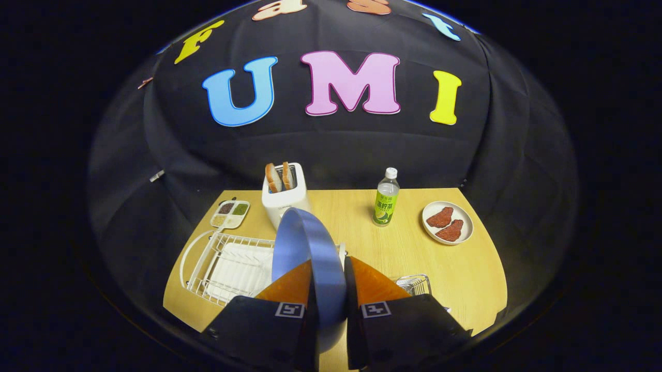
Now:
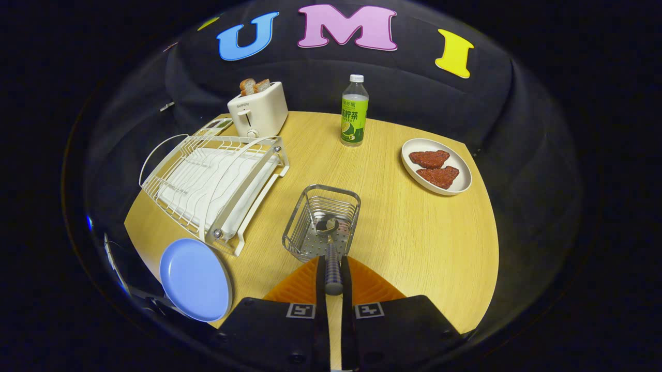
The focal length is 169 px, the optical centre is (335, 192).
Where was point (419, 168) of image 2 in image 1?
[437, 231]
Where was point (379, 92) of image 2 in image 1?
[385, 160]
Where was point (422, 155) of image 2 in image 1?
[436, 217]
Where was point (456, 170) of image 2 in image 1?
[460, 221]
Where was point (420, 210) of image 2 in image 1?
[447, 262]
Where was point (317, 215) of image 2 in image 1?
hidden
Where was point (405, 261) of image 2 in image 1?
[448, 295]
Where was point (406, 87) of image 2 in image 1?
[405, 150]
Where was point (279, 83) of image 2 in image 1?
[299, 166]
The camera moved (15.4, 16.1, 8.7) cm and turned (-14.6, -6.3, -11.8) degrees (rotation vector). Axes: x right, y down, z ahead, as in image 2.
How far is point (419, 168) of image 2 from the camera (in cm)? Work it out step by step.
Same point in image 1: (437, 231)
Lens distortion: too large to triangulate
Depth by eye: about 37.2 cm
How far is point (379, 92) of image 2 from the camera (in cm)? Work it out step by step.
Same point in image 1: (385, 160)
Lens distortion: too large to triangulate
Depth by eye: about 50.7 cm
